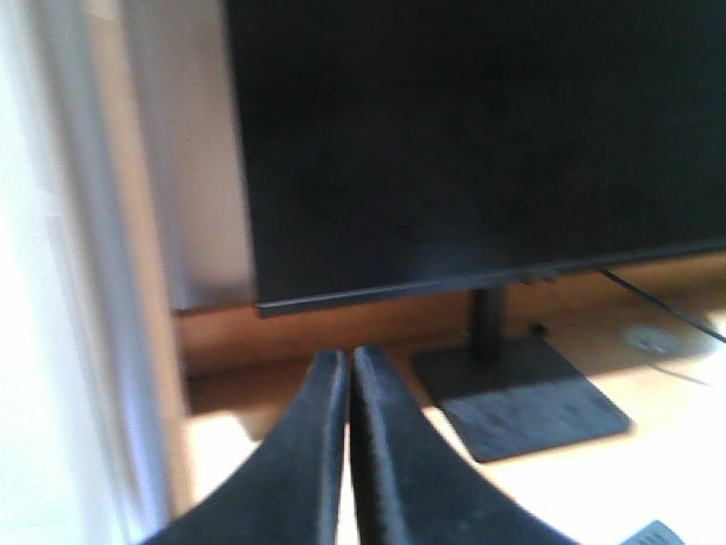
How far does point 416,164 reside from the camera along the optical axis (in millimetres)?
469

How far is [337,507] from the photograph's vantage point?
74mm

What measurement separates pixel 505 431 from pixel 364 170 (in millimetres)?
297

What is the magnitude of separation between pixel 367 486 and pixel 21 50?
1.064ft

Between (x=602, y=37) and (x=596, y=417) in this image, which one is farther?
(x=596, y=417)

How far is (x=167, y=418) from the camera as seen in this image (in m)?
0.44

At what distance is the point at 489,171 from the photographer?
1.607 ft

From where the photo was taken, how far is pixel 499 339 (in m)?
0.68

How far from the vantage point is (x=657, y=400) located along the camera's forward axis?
2.064 ft

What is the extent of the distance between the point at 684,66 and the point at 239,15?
0.38 m

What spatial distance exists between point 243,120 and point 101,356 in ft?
0.64

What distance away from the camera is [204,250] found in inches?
25.13

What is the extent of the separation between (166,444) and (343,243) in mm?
206

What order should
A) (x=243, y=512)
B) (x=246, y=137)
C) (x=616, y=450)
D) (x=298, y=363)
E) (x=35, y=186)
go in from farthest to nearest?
(x=298, y=363), (x=616, y=450), (x=246, y=137), (x=35, y=186), (x=243, y=512)

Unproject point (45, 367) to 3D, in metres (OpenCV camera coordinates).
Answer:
(-0.213, 0.063, 0.389)

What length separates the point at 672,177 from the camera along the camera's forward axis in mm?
545

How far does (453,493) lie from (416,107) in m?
0.41

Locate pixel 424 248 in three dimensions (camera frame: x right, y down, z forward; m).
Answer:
(0.053, -0.021, 0.499)

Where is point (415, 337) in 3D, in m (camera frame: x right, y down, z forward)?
(0.065, 0.082, 0.738)

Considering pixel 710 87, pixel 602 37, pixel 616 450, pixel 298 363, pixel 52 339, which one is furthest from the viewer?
pixel 298 363

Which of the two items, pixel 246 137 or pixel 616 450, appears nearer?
pixel 246 137

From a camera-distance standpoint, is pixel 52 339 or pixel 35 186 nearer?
pixel 35 186

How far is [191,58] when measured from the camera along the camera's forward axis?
54.2cm
